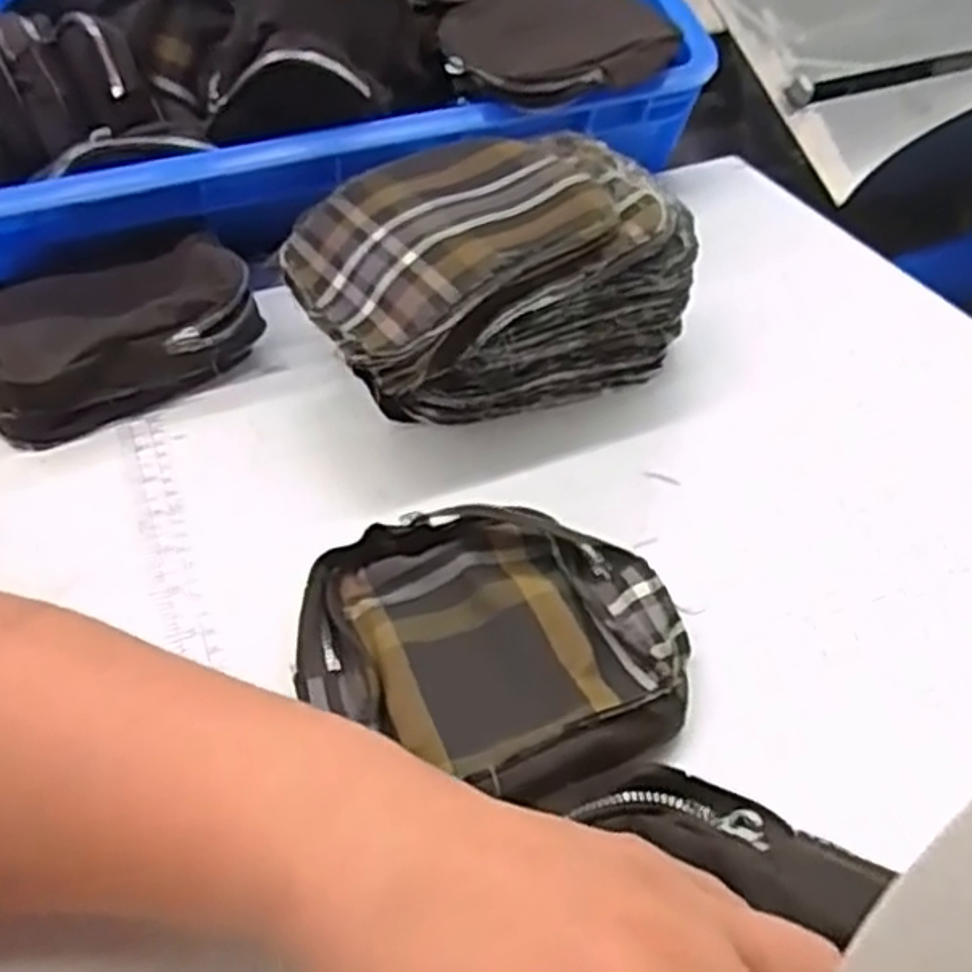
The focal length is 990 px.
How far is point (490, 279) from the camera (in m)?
0.445
